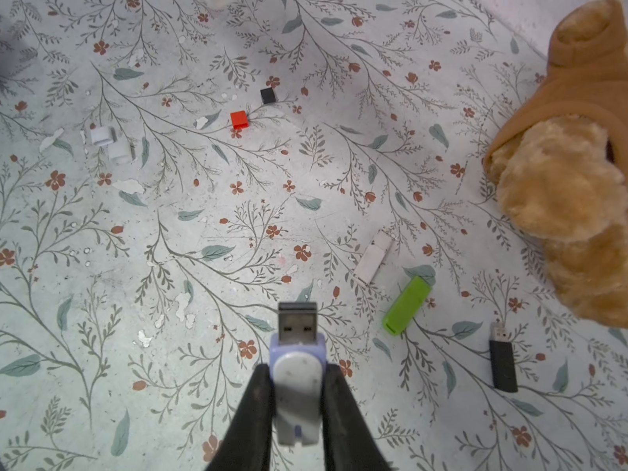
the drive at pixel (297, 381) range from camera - 87mm.
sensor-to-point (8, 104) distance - 258mm.
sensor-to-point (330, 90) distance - 318mm.
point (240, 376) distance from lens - 225mm.
